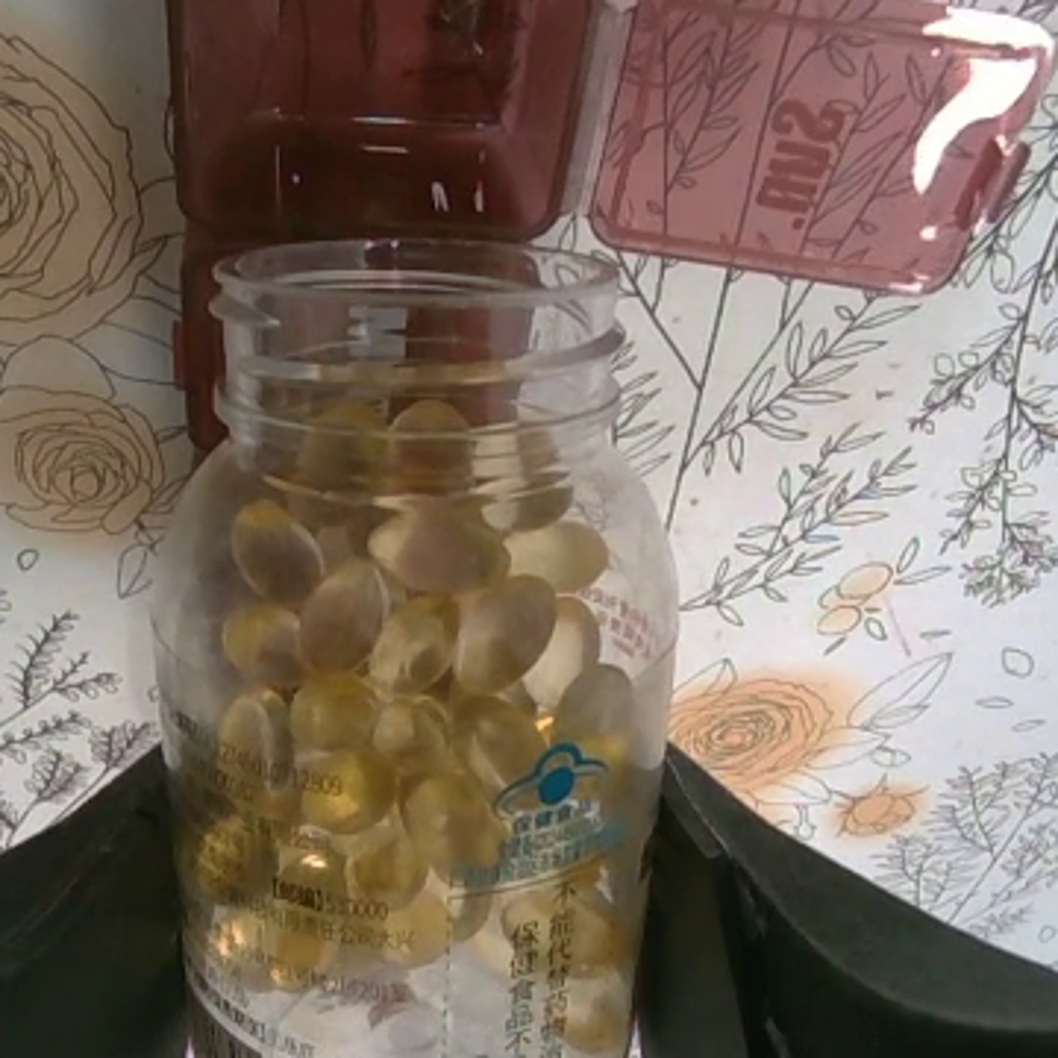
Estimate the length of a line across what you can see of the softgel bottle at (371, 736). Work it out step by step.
Physical span ≈ 4.8 cm
Endpoints: (166, 736), (662, 736)
Span in the image = 662 - 166 = 496 px
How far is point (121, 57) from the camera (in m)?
0.121
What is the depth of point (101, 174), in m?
0.130
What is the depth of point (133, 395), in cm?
15.3
